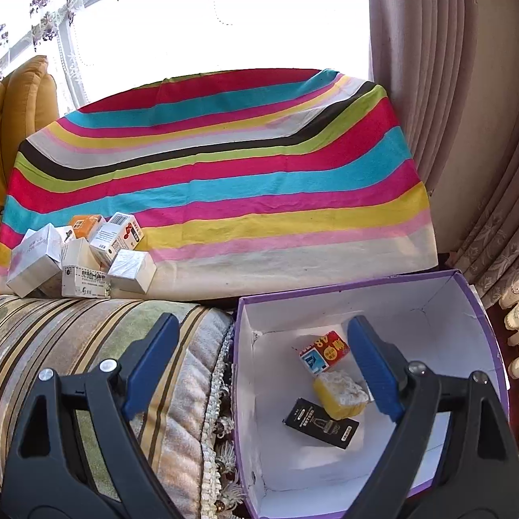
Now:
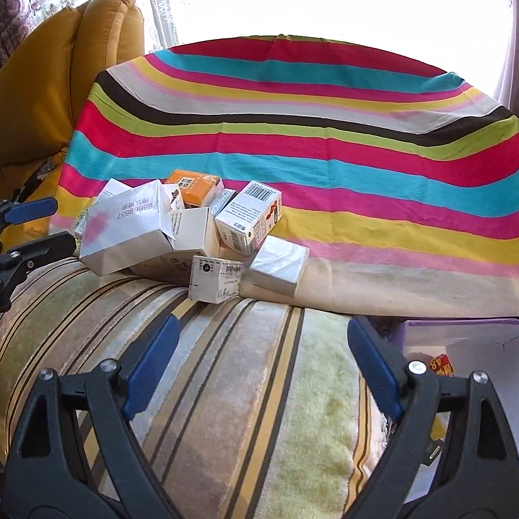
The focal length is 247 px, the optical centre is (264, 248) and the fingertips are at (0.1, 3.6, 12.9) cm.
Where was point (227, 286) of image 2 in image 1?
[87, 286]
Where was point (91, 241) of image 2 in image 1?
[13, 271]
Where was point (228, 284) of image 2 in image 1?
[87, 285]
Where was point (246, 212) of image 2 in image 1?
[108, 235]
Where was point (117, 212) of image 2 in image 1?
[26, 249]
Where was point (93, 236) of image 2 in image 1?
[14, 268]
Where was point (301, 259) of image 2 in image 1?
[140, 261]
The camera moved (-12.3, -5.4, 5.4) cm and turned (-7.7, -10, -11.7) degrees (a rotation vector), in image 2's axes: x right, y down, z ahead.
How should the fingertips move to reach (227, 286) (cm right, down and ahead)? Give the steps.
Match in image 1: (87, 286)
Lens distortion: too large to triangulate
Depth ~ 19.1 cm
Right of the camera = (x - centre x) * depth / focal length = (227 - 264) * 19.1 / 247 = -2.9 cm
Down from the camera = (y - centre y) * depth / focal length = (286 - 248) * 19.1 / 247 = 2.9 cm
From the fingertips = (right, down, depth) - fingertips = (-2.9, 2.9, 19.1) - (0.1, 3.6, 12.9) = (-3.0, -0.7, 6.2) cm
Would closing now pinch that exact spot? no
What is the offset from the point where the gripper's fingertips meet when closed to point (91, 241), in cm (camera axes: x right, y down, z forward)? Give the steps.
Match in image 1: (13, 271)
Lens distortion: too large to triangulate
Depth ~ 18.1 cm
Right of the camera ~ -15.4 cm
Down from the camera ~ -0.6 cm
From the fingertips = (right, down, depth) - fingertips = (-15.4, -0.6, 18.1) - (0.1, 3.6, 12.9) = (-15.5, -4.2, 5.2) cm
Would closing now pinch that exact spot? no
